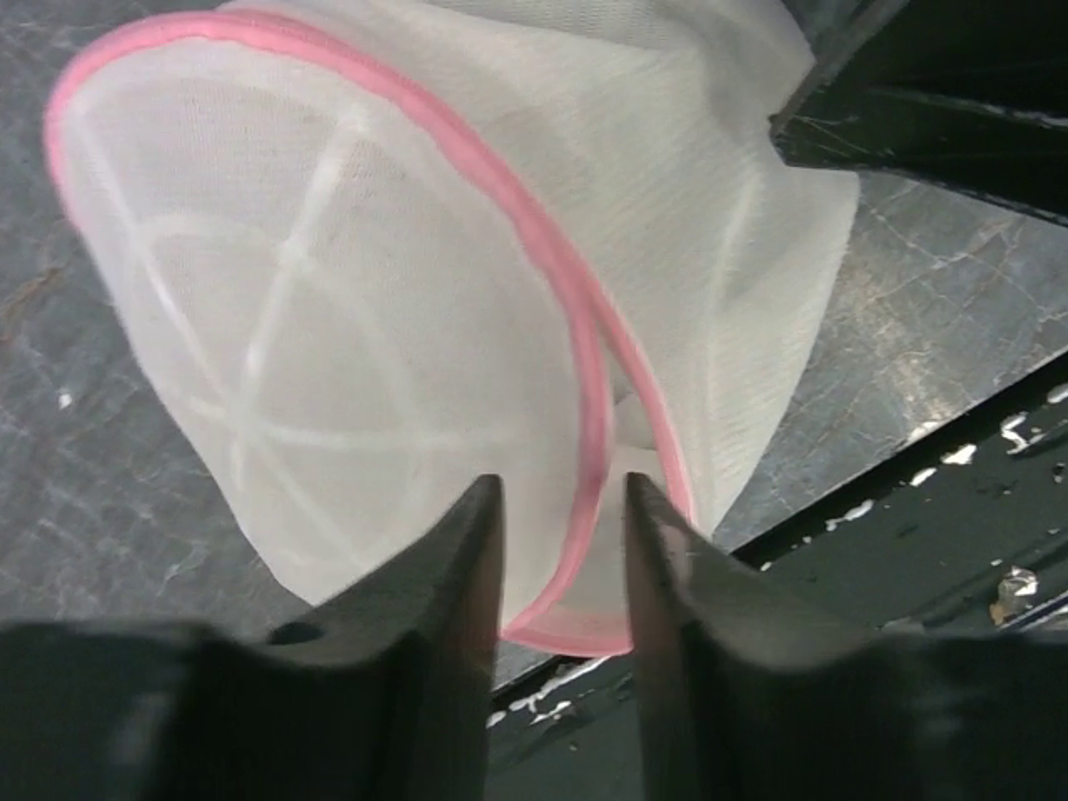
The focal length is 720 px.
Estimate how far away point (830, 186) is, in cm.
19.1
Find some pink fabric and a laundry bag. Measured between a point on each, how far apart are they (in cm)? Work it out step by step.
Pink fabric: pixel (266, 32), depth ≈ 14.6 cm
Laundry bag: pixel (463, 241), depth ≈ 16.0 cm
Offset in the image plane ≈ 5.5 cm
Depth offset = 16.0 − 14.6 = 1.4 cm
Straight-line distance = √(offset in the image plane² + depth offset²) = √(5.5² + 1.4²) = 5.7 cm
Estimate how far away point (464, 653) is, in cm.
8.7
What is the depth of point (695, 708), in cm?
6.1
